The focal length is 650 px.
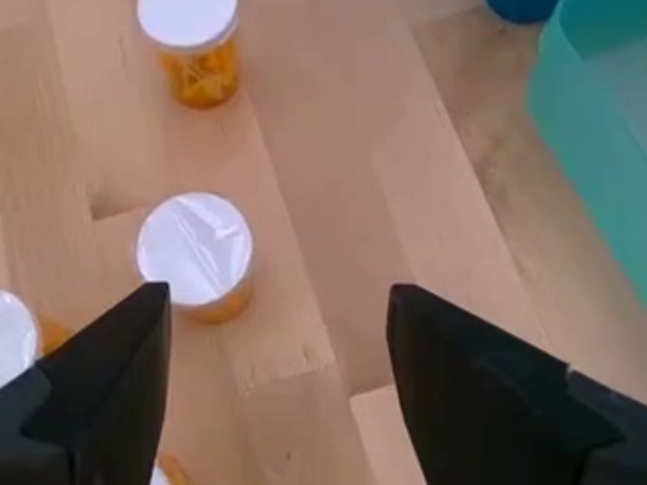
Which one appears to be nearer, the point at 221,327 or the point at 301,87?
the point at 221,327

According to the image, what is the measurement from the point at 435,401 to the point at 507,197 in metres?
0.255

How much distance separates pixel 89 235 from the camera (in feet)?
1.033

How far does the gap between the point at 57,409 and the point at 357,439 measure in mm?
248

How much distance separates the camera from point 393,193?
1.083 feet

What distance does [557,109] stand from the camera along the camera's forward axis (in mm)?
314

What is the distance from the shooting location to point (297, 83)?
34.4cm

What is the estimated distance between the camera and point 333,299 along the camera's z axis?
0.313m

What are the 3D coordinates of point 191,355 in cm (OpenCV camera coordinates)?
(-6.2, 5.3, 30.2)

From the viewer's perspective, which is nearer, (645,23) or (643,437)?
(643,437)

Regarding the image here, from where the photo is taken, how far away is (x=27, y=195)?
318mm

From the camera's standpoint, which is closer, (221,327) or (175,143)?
(221,327)

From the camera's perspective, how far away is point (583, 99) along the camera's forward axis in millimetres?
291

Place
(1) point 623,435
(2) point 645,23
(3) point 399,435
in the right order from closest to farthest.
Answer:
(1) point 623,435, (3) point 399,435, (2) point 645,23

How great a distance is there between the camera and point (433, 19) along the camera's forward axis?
1.177 feet

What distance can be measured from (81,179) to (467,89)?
20.6cm

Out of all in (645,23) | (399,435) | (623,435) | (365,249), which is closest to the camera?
(623,435)

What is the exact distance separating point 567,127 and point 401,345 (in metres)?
0.243

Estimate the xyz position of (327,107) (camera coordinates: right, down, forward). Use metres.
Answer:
(0.001, -0.071, 0.341)

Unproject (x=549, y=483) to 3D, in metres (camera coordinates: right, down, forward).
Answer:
(0.022, 0.024, 0.069)

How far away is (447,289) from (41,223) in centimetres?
20.2

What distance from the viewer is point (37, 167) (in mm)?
323

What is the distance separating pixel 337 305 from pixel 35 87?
20.1cm
